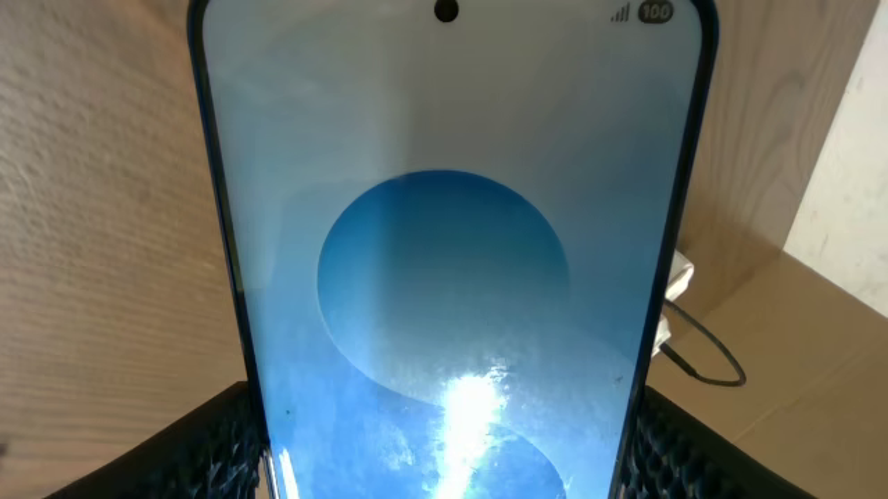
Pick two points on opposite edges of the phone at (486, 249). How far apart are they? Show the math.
Real size ≈ 7.8 cm
Opposite edges: (226, 249), (672, 249)
Size in the image = 672 - 226 = 446 px
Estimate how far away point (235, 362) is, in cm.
21.7
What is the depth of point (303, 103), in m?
0.070
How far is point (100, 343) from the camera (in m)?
0.169
